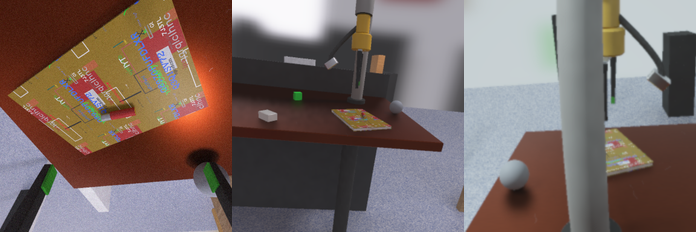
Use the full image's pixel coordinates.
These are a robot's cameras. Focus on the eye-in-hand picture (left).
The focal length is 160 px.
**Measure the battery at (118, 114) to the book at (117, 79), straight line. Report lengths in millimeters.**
I'd say 42 mm.

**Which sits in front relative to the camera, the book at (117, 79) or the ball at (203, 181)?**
The book sits closer.

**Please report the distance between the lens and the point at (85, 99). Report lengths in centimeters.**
Somewhere near 19.5 cm.

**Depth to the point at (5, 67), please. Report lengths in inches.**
7.4 in or so.

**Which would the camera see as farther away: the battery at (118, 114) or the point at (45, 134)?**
Probably the point at (45, 134).

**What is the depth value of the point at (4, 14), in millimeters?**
The depth is 153 mm.

